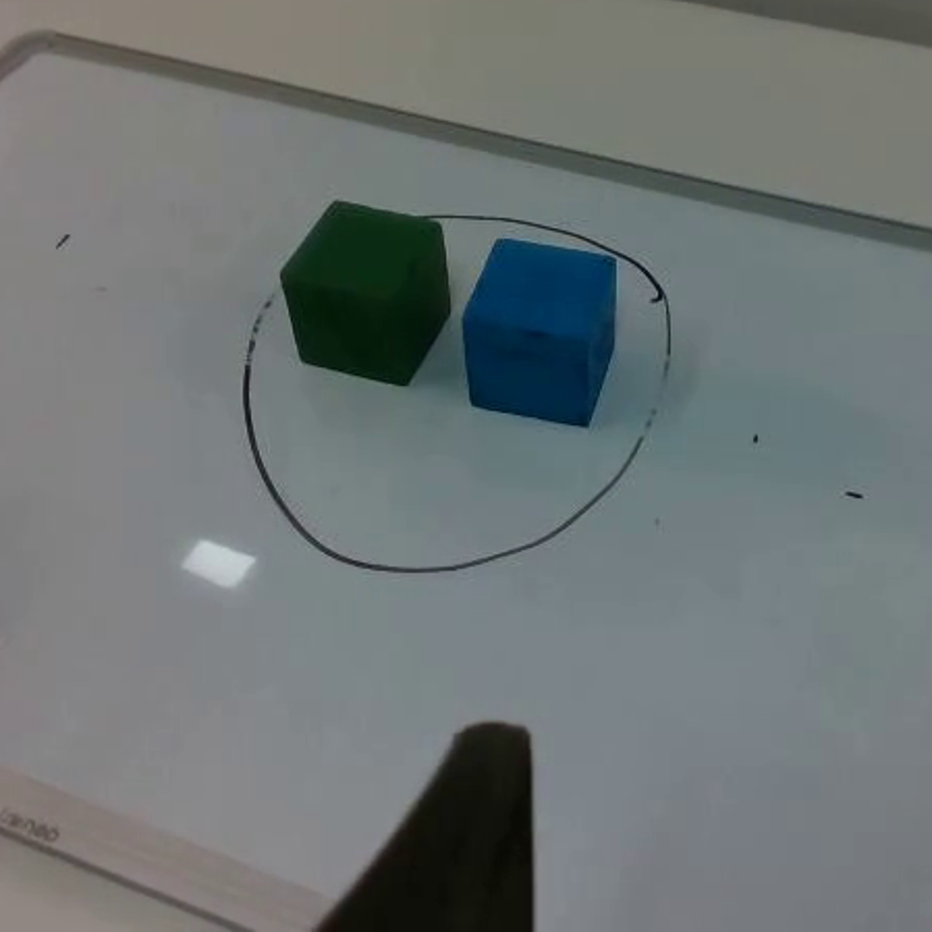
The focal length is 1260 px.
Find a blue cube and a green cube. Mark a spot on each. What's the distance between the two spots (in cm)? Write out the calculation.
Blue cube: pixel (538, 318), depth ≈ 46.9 cm
Green cube: pixel (368, 277), depth ≈ 48.6 cm
Gap in the image plane ≈ 6.8 cm
Depth gap = 48.6 - 46.9 = 1.7 cm
Distance = √(gap in the image plane² + depth gap²) = √(6.8² + 1.7²) = 7.0 cm
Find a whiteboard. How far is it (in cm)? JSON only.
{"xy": [769, 667], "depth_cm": 42.9}
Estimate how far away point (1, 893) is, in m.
0.378
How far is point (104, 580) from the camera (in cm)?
45.2
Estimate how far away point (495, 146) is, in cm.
62.9
